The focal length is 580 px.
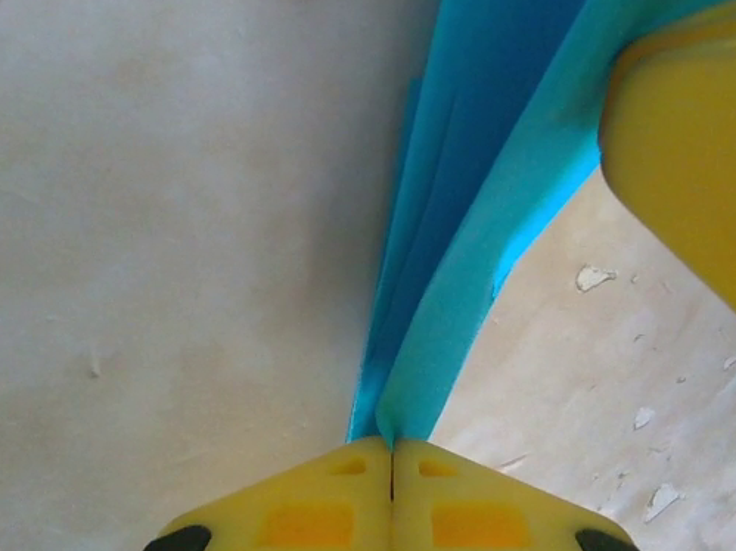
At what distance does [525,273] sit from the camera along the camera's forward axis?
0.105 meters

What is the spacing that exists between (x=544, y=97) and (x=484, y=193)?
15mm

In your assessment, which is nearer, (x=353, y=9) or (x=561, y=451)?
(x=353, y=9)

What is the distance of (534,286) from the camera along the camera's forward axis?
4.26 inches

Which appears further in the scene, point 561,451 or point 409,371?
point 561,451

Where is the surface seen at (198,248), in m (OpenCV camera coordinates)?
(-0.021, -0.003, 0.073)

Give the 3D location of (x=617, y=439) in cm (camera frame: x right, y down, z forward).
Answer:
(6.3, 4.2, 14.5)

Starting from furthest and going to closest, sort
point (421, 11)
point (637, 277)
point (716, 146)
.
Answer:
1. point (637, 277)
2. point (421, 11)
3. point (716, 146)

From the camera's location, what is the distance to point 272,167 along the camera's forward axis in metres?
0.074

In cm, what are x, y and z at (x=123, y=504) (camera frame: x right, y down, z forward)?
(-3.3, 3.1, 8.1)

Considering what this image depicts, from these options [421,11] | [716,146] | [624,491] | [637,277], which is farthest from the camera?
[624,491]

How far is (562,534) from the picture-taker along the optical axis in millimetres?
63

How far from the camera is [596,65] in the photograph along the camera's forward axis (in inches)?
2.86

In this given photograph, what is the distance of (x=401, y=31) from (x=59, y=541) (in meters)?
0.081

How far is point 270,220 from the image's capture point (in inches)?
3.02

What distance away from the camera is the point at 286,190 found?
3.00 inches

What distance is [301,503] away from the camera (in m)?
0.072

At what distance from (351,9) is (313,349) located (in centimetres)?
4.8

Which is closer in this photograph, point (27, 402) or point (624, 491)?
point (27, 402)

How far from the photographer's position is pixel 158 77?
64 millimetres

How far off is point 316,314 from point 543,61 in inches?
1.86

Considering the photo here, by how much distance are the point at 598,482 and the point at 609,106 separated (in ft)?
0.376

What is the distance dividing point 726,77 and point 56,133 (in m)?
0.067
